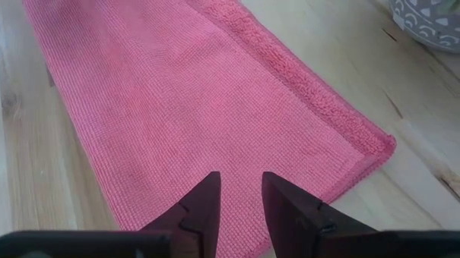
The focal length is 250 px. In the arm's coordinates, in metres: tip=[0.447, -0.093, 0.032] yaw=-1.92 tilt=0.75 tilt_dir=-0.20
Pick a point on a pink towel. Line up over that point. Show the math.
Pink towel: pixel (195, 101)
Going straight down, the gripper lands at: (245, 194)
Error right in the image ≈ -0.033 m
Error up in the image ≈ 0.067 m
Image right, in the arm's axes = (cos(yaw), sin(yaw)) = (cos(-1.92), sin(-1.92)) = (-0.342, -0.940)
Image up, in the arm's axes = (-sin(yaw), cos(yaw)) = (0.940, -0.342)
Move = error right × image right + error up × image up = -0.033 × (-0.342, -0.940) + 0.067 × (0.940, -0.342) = (0.074, 0.008) m
Target = tip + move = (0.447, -0.093) + (0.074, 0.008) = (0.521, -0.085) m
Distance to move = √(0.074² + 0.008²) = 0.074 m
Lined up to begin with (within 0.02 m)? 0.074 ≥ 0.02, so no
